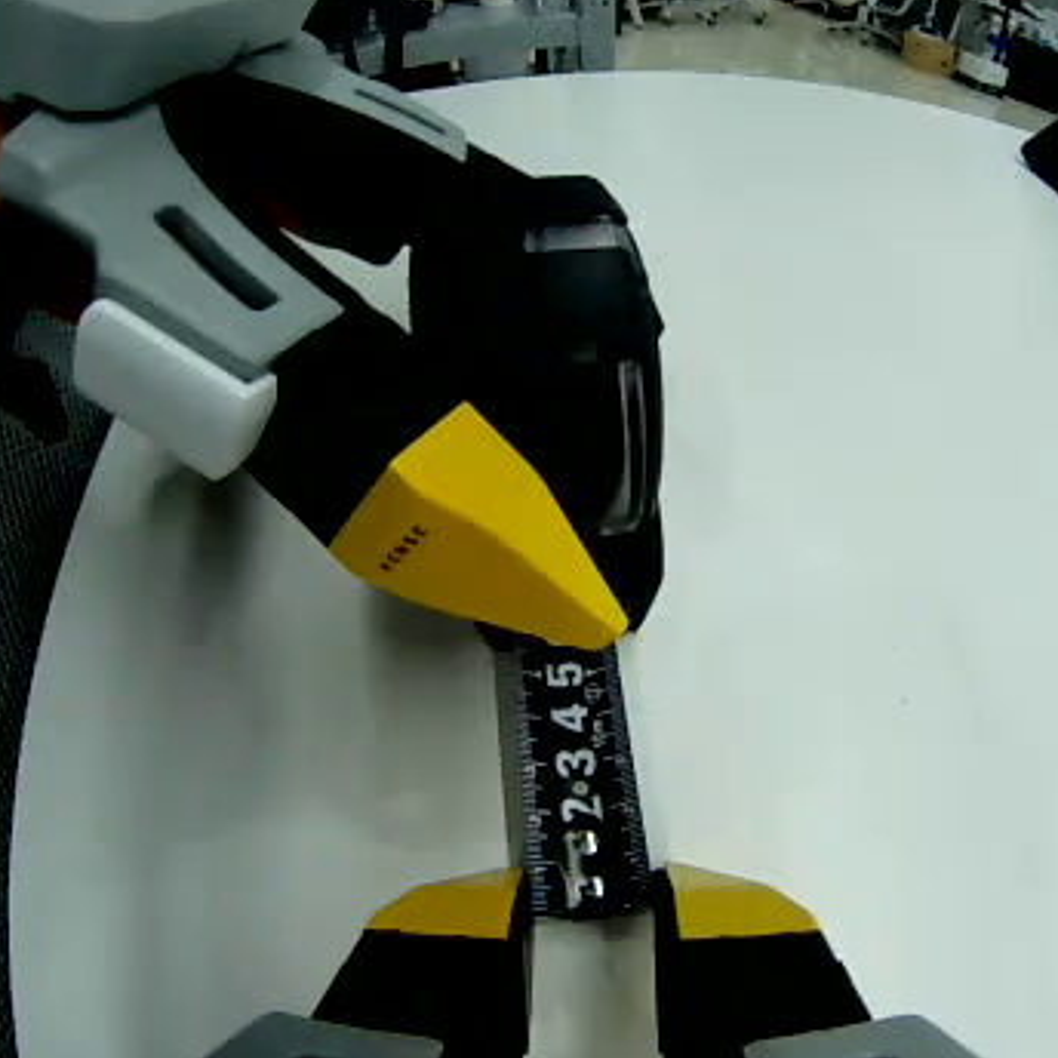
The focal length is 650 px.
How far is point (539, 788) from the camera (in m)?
0.12
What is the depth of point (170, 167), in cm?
7.8
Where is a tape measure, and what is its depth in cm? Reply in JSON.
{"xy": [564, 718], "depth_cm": 13.0}
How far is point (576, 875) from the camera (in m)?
0.11
